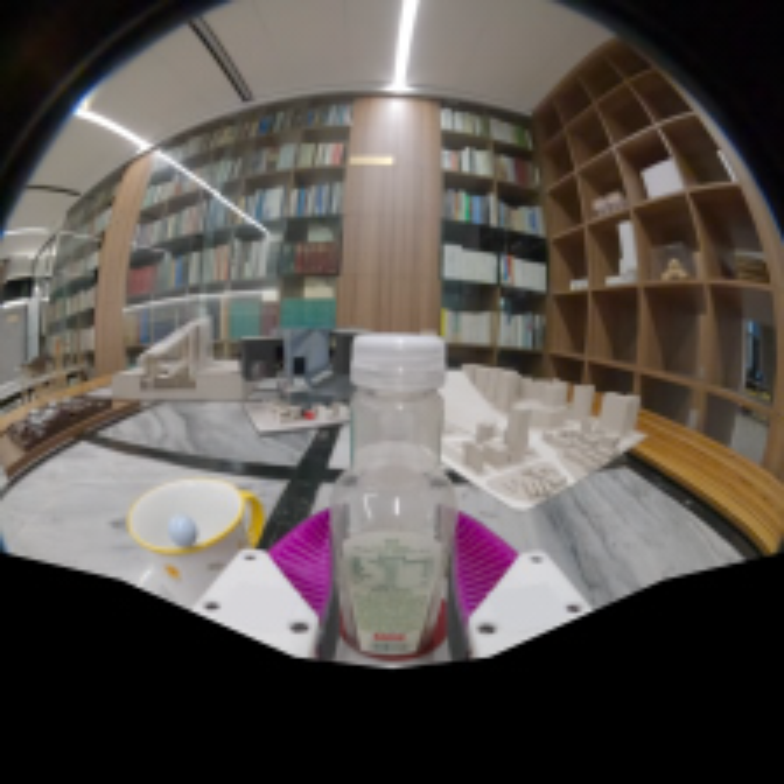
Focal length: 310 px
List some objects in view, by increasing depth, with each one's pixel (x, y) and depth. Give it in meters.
light blue ball: [183, 530]; 0.130 m
white yellow cup: [232, 519]; 0.169 m
white architectural city model: [519, 439]; 0.493 m

